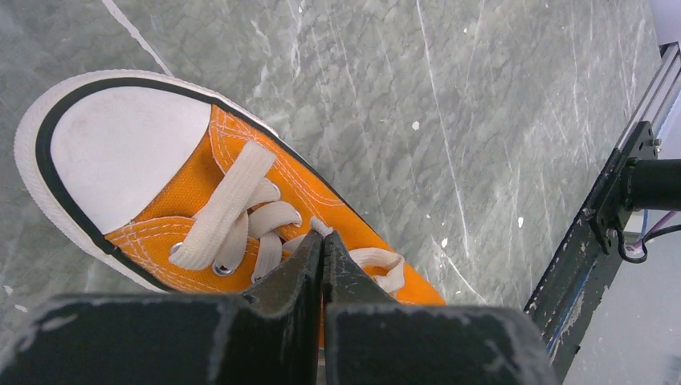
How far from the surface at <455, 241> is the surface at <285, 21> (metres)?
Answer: about 0.204 metres
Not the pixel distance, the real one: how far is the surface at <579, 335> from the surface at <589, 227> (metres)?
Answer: about 0.126 metres
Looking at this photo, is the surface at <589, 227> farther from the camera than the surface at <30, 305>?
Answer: yes
